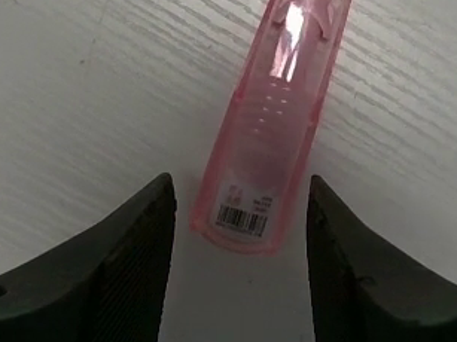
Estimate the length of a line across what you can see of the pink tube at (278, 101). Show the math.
Physical span ≈ 2.5 cm
Edges: (237, 89), (320, 115)
Span in the image = √((320 - 237)² + (115 - 89)²) = 87 px
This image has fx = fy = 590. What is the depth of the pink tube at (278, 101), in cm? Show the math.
Distance = focal length · physical span / span in the image = 590 · 2.5 / 87 = 17.0 cm
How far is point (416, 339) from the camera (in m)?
0.04
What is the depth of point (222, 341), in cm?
17.5
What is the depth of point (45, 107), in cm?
16.9
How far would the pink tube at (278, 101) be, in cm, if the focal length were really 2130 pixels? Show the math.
Distance = focal length · physical span / span in the image = 2130 · 2.5 / 87 = 61.2 cm
